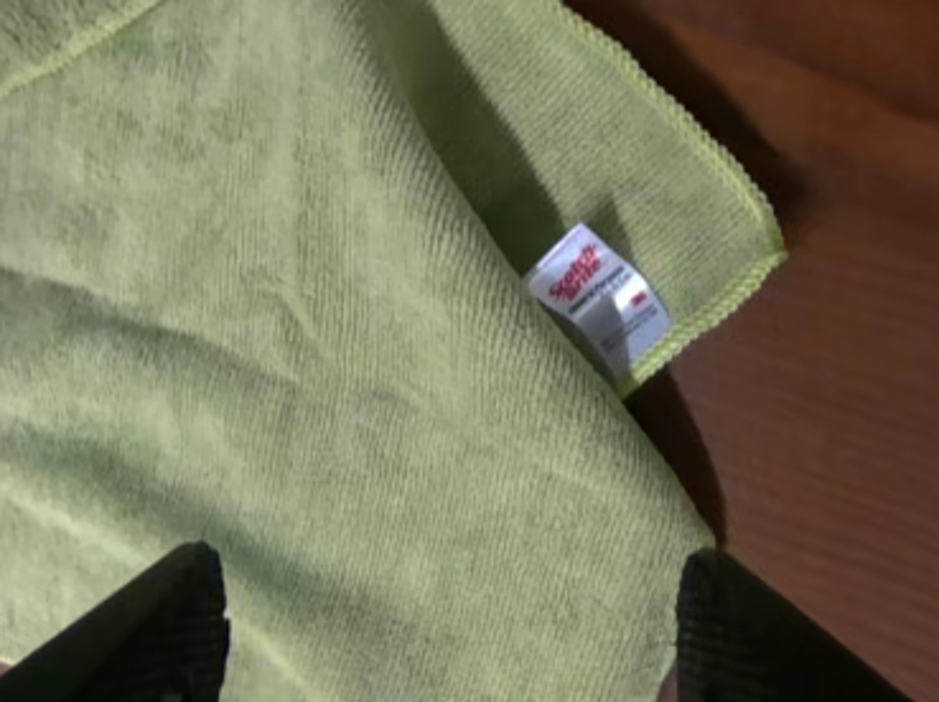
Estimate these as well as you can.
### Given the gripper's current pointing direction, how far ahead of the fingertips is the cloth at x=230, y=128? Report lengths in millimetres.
roughly 149 millimetres

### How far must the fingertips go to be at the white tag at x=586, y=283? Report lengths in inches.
roughly 5.0 inches

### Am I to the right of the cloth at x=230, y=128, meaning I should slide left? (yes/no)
yes

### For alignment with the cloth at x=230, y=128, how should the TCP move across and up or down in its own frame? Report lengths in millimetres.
left by 59 millimetres / up by 23 millimetres

